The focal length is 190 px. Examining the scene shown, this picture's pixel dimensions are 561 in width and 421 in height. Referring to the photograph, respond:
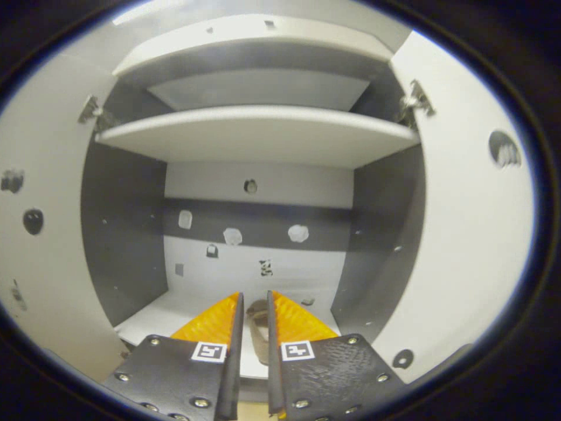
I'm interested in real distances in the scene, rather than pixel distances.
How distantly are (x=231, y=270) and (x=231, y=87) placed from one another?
50.3 centimetres

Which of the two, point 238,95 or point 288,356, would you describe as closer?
point 288,356

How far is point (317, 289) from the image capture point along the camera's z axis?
46.1 cm

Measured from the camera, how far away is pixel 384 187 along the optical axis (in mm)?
285

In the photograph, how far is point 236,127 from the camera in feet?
0.677

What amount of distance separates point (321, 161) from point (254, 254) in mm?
294

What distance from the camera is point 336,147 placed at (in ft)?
0.863

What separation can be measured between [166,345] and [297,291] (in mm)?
454

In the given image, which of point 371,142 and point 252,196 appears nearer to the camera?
point 371,142

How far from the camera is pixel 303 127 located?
198 millimetres

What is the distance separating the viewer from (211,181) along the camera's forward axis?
0.445 metres

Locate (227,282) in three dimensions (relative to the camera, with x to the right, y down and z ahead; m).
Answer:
(-0.138, 0.221, 0.459)

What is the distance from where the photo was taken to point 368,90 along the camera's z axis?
0.266m

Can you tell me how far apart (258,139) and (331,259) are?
365mm

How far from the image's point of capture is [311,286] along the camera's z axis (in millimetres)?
460

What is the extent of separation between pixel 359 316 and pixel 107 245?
0.525 meters

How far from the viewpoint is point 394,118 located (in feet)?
0.690

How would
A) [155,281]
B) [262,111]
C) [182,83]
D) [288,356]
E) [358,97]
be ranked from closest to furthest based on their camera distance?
1. [288,356]
2. [262,111]
3. [182,83]
4. [358,97]
5. [155,281]

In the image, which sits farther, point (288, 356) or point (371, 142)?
point (371, 142)

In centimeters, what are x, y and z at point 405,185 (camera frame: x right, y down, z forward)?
(17.9, -4.0, 22.2)

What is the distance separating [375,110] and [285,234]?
369 mm

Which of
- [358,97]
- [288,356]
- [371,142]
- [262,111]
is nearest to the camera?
[288,356]

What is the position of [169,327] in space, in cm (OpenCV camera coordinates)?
(-24.8, 31.3, 30.1)
